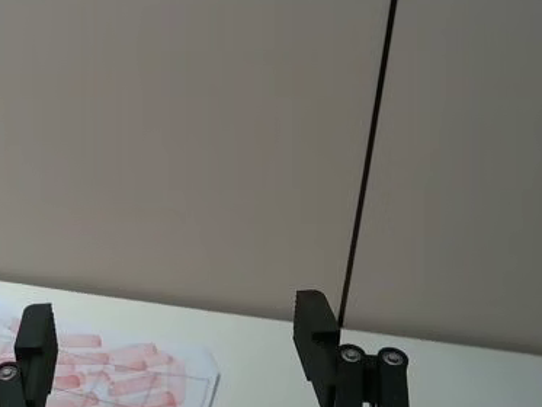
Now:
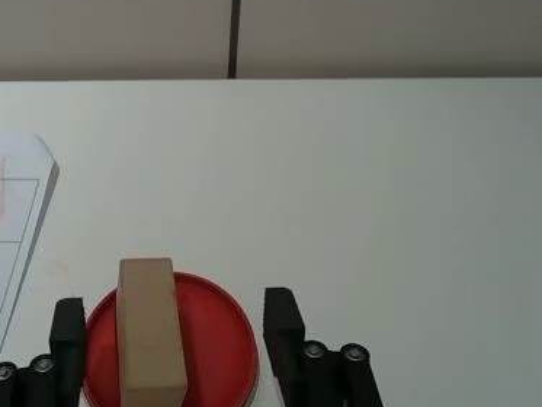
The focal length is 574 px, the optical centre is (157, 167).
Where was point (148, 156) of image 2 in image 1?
[283, 376]
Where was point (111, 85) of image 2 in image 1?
[256, 320]
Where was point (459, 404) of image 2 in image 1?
out of view
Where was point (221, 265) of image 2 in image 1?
out of view
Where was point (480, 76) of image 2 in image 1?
[535, 353]
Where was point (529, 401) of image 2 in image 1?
out of view
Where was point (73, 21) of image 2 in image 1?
[238, 274]
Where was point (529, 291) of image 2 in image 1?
out of view
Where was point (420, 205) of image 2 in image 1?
out of view
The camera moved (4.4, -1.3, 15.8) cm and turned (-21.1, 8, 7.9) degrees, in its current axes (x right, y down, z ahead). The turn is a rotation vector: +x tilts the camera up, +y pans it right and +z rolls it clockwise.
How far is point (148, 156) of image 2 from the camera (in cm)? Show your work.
In image 1: (283, 376)
Lens distortion: small
Corrected for the turn = (283, 376) rotated by (21.1, -8, -7.9) degrees = (207, 142)
Disparity in x = 207 - 148 = 59 px
Pixels from centre = 207 - 157 = 50 px
Depth = (focal length * move right - pixels from centre * move ahead) / disparity = (574 * 4.4 - 50 * 15.8) / 59 = (2525.6 - 790) / 59 = 1735.6 / 59 = 29.4 cm
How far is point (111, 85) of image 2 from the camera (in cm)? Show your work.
In image 1: (256, 320)
Lens distortion: small
Corrected for the turn = (256, 320) rotated by (21.1, -8, -7.9) degrees = (178, 96)
Disparity in x = 178 - 111 = 67 px
Pixels from centre = 178 - 157 = 21 px
Depth = (focal length * move right - pixels from centre * move ahead) / disparity = (574 * 4.4 - 21 * 15.8) / 67 = (2525.6 - 331.8) / 67 = 2193.8 / 67 = 32.7 cm
